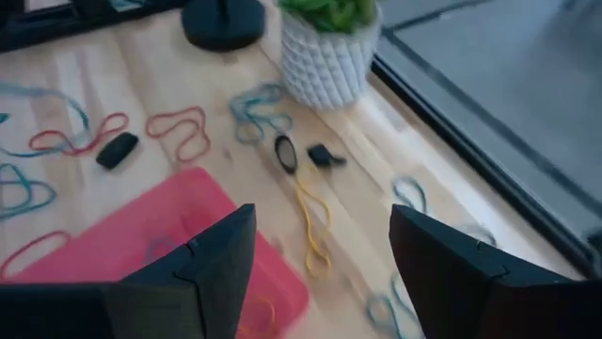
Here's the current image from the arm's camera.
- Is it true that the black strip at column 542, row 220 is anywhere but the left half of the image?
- Yes
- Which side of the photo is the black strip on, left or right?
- Right
